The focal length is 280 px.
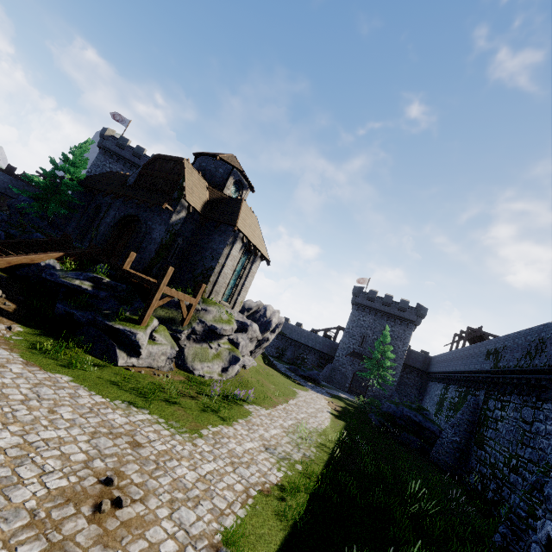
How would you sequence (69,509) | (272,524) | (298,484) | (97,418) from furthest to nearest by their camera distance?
(298,484) > (97,418) > (272,524) > (69,509)

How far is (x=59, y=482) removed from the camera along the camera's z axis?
5.15 meters

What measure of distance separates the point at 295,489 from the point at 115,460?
5008 millimetres

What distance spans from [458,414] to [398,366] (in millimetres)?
21882

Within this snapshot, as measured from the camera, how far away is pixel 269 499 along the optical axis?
7.37 m

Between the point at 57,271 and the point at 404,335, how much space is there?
44.6 metres

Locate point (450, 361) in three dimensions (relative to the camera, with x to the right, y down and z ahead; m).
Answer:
(19.65, 9.65, 31.05)

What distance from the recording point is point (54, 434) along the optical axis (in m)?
6.36

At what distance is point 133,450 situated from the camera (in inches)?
274

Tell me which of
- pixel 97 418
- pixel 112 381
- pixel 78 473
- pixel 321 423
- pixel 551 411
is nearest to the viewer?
pixel 78 473

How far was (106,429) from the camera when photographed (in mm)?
7340

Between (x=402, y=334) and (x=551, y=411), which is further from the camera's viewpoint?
(x=402, y=334)

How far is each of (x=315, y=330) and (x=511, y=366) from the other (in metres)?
37.0

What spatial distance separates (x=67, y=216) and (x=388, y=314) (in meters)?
44.8

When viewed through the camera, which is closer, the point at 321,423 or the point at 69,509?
the point at 69,509

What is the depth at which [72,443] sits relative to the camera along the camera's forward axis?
6301mm

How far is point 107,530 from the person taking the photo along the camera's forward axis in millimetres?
4652

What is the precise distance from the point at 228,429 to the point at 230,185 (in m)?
20.0

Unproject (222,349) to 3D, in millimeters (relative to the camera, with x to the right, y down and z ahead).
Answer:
(-3516, 4809, 18000)

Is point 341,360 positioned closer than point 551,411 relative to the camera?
No

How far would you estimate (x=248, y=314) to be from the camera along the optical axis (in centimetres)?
2575

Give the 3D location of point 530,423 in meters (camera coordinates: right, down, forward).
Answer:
(12.82, 7.47, 13.93)

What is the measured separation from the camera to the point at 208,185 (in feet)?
76.0
